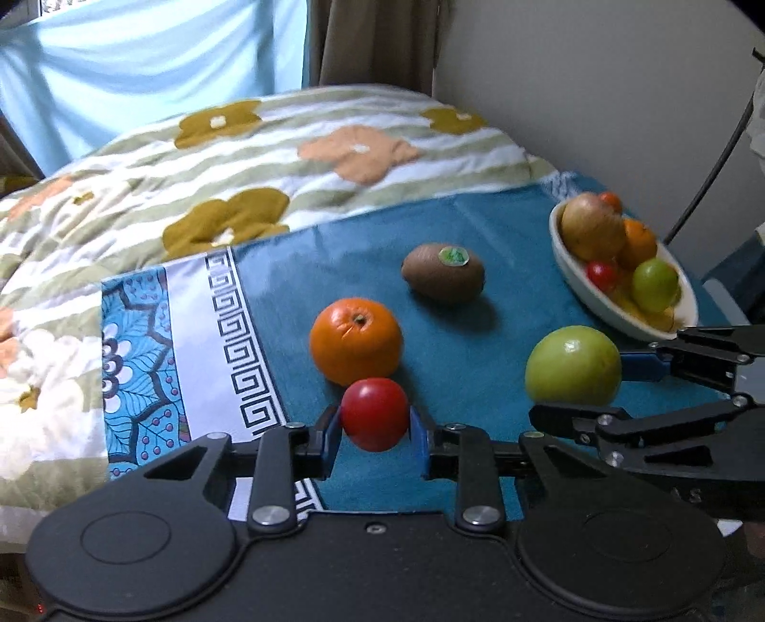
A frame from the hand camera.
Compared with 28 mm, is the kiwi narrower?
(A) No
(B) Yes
(A) No

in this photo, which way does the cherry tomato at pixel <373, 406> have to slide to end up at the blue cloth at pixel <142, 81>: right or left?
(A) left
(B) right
(A) left

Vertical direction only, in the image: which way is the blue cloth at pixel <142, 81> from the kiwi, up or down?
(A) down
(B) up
(B) up

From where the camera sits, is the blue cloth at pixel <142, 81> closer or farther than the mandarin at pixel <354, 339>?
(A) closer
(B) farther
(B) farther

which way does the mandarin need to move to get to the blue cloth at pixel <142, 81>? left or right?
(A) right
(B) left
(B) left

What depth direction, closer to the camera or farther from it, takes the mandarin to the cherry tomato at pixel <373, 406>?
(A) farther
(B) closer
(B) closer

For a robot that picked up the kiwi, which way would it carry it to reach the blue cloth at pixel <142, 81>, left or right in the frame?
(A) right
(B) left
(B) left

